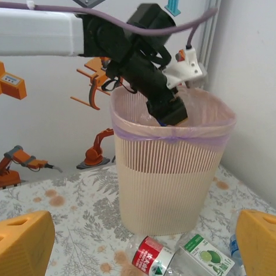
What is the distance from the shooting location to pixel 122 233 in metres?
0.550

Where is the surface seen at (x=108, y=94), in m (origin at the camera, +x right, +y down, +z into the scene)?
(-0.093, -0.141, 0.747)

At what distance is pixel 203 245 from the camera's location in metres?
0.485

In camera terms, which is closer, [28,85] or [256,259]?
[256,259]

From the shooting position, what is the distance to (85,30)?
1.050ft

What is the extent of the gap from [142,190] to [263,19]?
0.606 metres

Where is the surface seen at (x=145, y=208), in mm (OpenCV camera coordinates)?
(17, 154, 499)

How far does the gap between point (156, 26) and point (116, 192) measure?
0.463m

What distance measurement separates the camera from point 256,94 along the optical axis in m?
0.710

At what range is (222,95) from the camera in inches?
32.97

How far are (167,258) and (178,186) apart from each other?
13.7 centimetres

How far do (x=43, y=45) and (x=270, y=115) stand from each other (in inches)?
25.27

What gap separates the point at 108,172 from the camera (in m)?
0.754

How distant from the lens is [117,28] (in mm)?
337

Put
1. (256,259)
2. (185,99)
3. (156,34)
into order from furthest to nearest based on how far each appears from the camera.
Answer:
(185,99)
(156,34)
(256,259)

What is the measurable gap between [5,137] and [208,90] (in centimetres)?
72.5

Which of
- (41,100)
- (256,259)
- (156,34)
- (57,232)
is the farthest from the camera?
(41,100)

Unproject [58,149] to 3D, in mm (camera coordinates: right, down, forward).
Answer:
(-261, 37, 761)

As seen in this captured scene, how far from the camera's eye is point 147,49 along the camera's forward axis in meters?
0.396

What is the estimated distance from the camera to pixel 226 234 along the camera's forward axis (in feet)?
1.845

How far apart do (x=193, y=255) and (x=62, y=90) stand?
54.8 cm

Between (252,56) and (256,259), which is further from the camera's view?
(252,56)

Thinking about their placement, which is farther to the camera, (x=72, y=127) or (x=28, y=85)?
(x=72, y=127)
